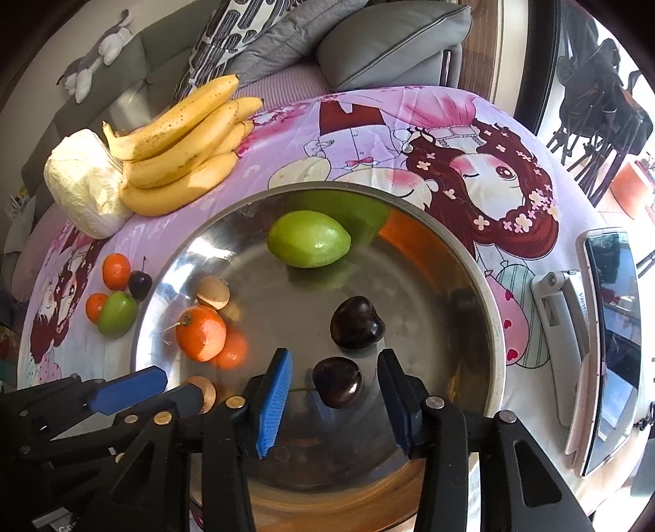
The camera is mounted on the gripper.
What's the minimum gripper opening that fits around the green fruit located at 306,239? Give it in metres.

0.038

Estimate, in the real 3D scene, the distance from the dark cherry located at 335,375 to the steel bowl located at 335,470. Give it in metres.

0.059

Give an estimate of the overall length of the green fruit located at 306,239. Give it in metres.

0.055

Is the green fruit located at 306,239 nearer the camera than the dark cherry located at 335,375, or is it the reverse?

dark cherry

